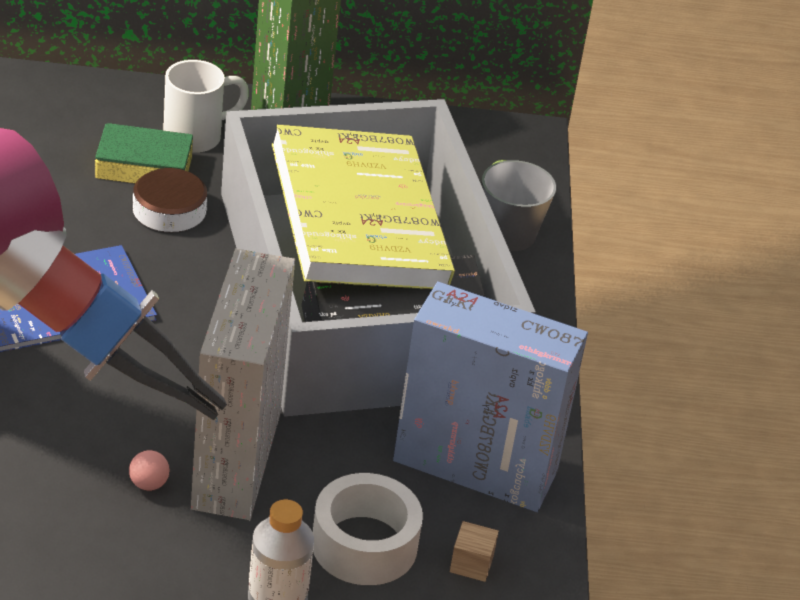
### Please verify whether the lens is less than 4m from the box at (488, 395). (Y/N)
Y

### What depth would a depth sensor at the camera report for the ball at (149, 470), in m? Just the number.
2.07

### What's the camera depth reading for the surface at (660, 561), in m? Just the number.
3.21

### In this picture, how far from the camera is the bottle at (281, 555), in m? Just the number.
1.93

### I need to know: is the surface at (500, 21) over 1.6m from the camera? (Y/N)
Y

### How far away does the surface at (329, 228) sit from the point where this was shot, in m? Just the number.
2.23

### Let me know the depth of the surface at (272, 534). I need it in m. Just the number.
1.93

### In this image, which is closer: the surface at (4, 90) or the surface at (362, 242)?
surface at (362, 242)

